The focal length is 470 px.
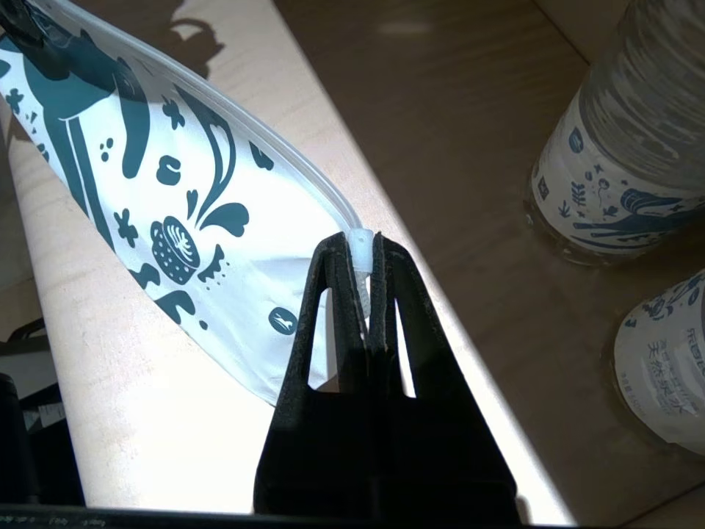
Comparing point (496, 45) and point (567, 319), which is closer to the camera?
point (567, 319)

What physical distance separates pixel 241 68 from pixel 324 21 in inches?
2.55

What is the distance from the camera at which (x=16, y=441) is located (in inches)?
16.76

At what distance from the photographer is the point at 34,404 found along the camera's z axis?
73.8cm

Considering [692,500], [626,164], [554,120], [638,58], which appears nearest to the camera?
[638,58]

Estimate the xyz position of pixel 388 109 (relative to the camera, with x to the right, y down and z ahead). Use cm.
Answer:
(2.1, -9.3, 28.7)

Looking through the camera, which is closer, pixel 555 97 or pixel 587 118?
pixel 587 118

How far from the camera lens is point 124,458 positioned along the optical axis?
217 millimetres

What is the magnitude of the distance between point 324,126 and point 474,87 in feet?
0.311

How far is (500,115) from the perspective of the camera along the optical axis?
0.931ft

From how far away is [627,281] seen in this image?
24.5 centimetres

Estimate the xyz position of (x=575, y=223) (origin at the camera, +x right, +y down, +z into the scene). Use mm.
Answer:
(99, -18, 216)

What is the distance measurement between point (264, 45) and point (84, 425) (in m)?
0.251

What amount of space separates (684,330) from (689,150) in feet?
0.193

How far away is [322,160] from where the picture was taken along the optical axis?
27.4 cm

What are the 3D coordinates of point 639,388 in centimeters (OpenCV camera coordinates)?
(11.2, 4.8, 19.2)

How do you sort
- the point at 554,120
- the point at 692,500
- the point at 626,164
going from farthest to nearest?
1. the point at 554,120
2. the point at 692,500
3. the point at 626,164

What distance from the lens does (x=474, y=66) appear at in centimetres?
29.8

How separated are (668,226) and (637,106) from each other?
0.215 ft

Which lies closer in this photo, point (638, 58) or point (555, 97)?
point (638, 58)

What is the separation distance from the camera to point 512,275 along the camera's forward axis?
24.8 centimetres

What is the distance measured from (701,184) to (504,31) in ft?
0.604

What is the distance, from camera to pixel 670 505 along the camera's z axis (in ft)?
0.680
